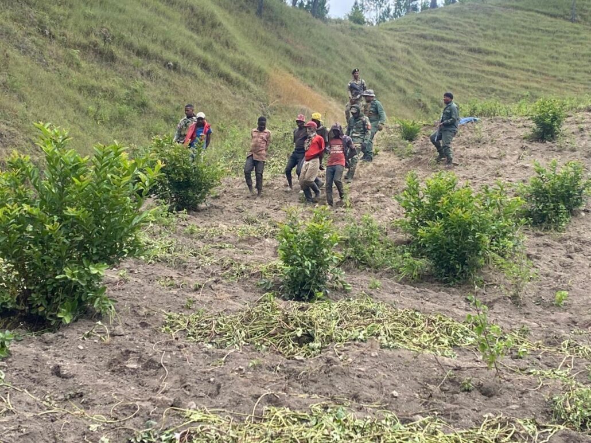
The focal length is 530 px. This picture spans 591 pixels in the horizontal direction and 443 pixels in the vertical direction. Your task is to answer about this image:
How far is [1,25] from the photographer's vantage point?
1438cm

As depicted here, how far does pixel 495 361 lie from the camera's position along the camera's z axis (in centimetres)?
380

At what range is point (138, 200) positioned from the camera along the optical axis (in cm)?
415

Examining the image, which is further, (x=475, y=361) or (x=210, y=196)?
(x=210, y=196)

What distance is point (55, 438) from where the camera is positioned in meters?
2.85

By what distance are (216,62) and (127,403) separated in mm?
19480

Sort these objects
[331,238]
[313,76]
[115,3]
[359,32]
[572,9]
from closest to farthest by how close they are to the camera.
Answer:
[331,238], [115,3], [313,76], [359,32], [572,9]

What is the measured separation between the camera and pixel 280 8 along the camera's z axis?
106ft

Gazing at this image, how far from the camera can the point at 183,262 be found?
5957 mm

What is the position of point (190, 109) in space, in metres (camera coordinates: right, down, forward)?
(-1.98, -2.12, 10.09)

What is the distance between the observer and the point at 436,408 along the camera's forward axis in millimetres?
3344

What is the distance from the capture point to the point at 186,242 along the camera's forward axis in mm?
6812

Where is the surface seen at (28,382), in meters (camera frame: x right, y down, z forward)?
(-1.66, 1.00, 3.32)

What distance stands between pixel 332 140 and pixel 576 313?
5.11m

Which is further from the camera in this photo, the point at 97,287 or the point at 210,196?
the point at 210,196

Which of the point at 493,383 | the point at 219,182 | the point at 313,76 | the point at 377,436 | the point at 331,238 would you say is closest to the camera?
the point at 377,436

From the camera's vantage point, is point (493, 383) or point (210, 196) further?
point (210, 196)

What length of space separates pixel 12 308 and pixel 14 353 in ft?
2.16

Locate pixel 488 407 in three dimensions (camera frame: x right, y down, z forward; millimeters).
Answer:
(1210, 1172, 3359)

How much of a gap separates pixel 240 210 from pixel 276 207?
654 millimetres

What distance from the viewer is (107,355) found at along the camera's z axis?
3.77 meters

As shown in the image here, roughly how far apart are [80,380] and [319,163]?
6631mm

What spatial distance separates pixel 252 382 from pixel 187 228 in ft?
13.7
